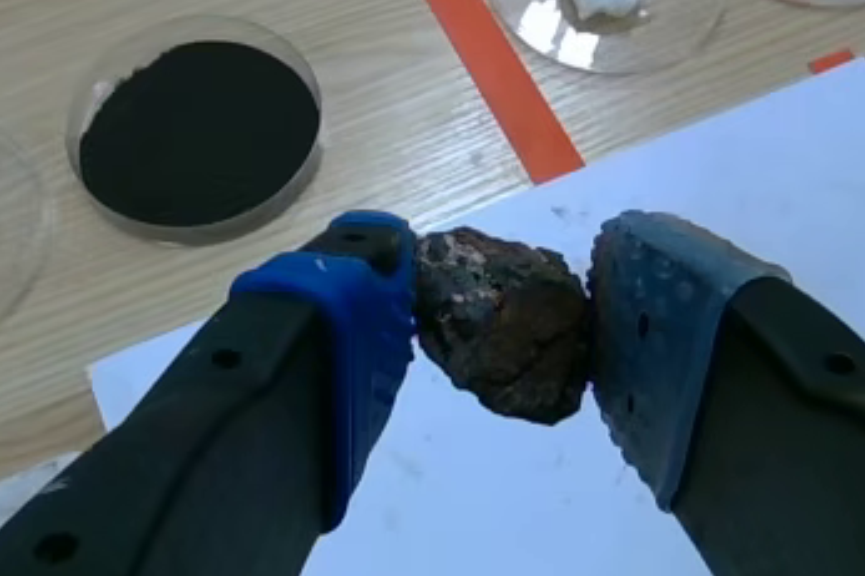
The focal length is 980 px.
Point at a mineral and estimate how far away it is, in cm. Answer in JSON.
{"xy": [499, 340], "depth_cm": 14.2}
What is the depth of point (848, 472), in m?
0.09
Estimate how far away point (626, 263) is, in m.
0.13
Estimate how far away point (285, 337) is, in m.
0.11
